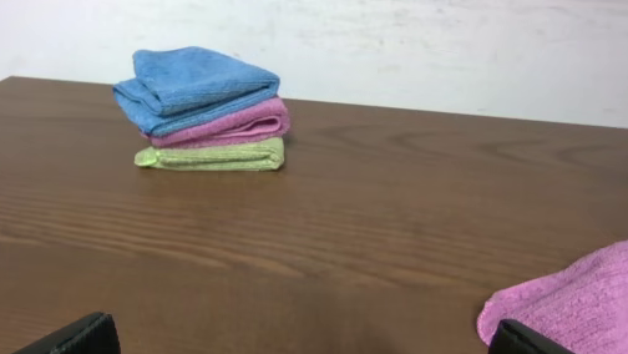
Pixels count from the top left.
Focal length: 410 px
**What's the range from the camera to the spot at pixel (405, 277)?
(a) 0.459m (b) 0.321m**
b

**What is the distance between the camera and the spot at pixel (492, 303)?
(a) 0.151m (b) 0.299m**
b

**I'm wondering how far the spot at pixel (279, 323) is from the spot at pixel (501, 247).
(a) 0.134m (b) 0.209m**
b

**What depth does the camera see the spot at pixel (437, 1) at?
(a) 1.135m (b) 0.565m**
b

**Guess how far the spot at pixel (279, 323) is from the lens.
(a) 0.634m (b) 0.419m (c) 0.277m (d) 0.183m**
c

